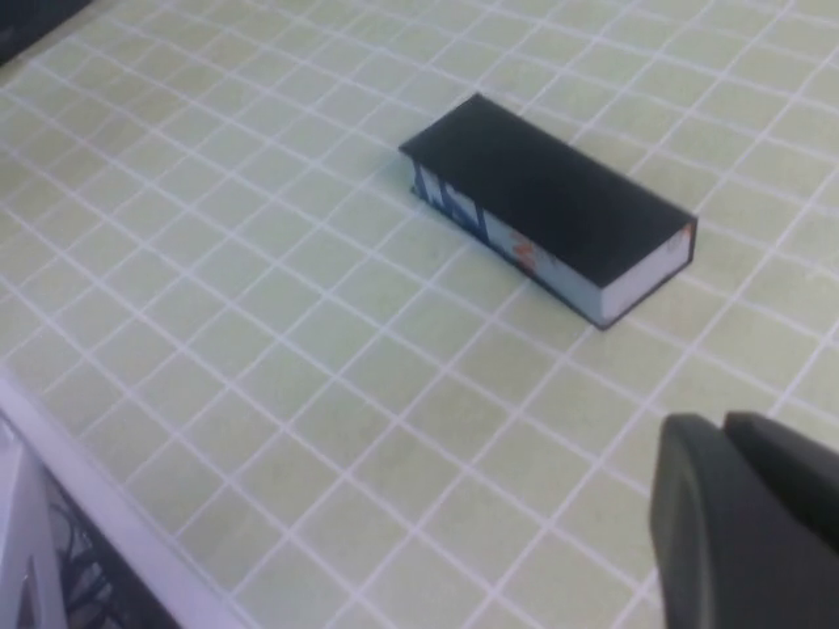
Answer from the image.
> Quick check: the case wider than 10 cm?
No
